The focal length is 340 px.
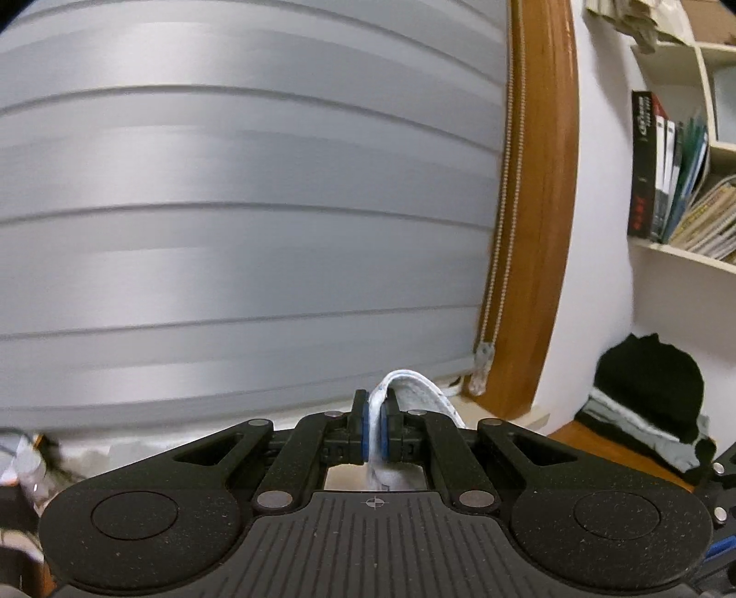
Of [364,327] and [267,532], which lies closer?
[267,532]

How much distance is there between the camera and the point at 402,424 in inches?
4.26

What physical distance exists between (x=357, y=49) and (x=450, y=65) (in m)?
0.146

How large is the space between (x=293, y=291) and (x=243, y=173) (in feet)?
0.459

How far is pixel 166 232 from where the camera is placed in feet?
0.936

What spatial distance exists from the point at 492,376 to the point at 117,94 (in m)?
0.632

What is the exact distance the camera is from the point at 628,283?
711 millimetres

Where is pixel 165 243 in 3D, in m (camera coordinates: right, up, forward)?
(-0.205, 0.071, 0.288)

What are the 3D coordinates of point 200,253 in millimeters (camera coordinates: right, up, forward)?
(-175, 62, 310)

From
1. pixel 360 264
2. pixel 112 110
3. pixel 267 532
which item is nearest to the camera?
pixel 267 532

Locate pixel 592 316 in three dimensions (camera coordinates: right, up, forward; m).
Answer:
(0.462, -0.001, 0.637)

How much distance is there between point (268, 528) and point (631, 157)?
90.2 cm

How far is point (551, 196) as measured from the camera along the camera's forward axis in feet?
1.445

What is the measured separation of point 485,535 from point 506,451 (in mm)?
31

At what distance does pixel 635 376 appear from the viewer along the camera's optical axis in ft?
2.073

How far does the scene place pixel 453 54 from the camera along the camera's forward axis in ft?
1.244

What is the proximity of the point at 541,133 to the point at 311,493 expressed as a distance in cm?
55.0

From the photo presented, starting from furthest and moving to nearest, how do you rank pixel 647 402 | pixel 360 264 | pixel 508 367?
pixel 647 402 > pixel 508 367 > pixel 360 264

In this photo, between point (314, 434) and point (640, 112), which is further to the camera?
point (640, 112)

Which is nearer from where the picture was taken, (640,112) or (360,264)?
(360,264)

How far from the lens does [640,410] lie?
2.041ft

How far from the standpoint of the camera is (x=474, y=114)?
42.8cm

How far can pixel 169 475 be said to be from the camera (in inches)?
2.39
